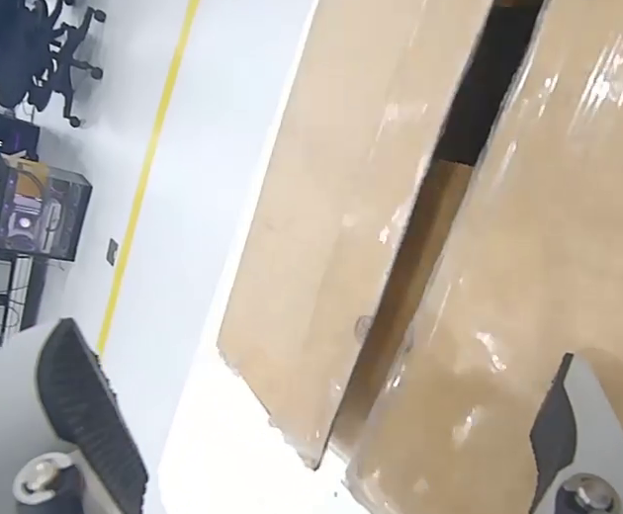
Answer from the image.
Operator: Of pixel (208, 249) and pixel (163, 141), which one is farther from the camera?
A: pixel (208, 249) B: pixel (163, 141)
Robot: B
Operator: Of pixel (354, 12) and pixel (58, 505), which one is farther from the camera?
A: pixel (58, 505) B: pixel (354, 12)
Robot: B
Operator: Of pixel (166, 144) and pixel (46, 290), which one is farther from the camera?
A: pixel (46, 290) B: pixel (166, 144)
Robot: A
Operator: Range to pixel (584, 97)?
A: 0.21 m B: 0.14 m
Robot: B
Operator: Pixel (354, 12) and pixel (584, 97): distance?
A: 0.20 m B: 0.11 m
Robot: B
